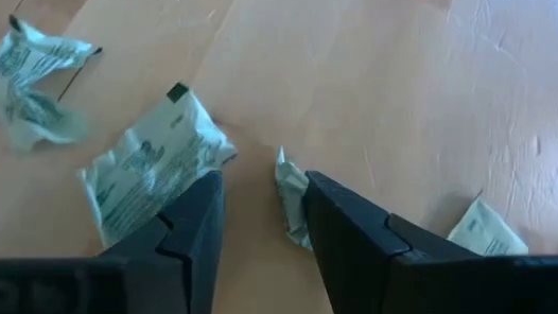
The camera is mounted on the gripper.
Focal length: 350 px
Relative to the fingertips, the closer of the larger packet @ <150, 171> and the small crumpled packet @ <292, 197> is the small crumpled packet.
